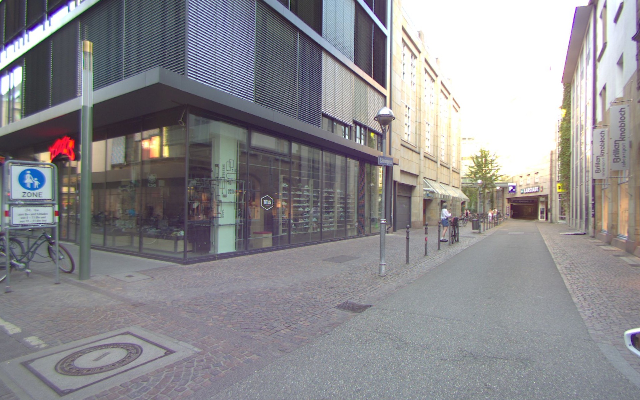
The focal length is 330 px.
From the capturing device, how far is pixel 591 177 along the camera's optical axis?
1794cm

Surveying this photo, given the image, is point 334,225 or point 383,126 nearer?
point 383,126

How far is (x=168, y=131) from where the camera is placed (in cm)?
1074

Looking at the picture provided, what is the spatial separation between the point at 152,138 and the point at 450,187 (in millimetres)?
27802

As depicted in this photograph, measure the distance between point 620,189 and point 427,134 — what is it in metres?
15.4

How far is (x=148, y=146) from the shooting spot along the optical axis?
1195cm

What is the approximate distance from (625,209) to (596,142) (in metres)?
4.66

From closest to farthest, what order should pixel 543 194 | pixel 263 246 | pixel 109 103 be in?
pixel 109 103 → pixel 263 246 → pixel 543 194

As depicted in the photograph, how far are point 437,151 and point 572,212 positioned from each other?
11261 mm

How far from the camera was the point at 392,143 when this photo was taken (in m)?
20.2

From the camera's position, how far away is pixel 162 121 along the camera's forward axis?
33.4 ft

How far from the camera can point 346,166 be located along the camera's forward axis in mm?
16331

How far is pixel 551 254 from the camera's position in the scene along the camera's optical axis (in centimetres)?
1034

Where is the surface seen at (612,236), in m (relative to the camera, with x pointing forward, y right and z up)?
(13.21, 11.67, -1.32)

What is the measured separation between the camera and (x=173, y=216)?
44.4ft

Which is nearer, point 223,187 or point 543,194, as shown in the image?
point 223,187

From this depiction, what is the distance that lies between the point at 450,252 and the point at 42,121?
14.0 m

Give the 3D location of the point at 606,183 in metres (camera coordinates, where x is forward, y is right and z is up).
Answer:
(14.22, 12.32, 0.78)

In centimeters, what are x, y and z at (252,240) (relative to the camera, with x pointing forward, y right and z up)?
(1088, -231, -122)

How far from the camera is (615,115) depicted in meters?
11.4

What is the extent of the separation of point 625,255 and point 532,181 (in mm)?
37121

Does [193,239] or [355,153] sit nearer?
[193,239]

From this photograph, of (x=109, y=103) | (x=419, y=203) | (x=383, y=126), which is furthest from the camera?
(x=419, y=203)
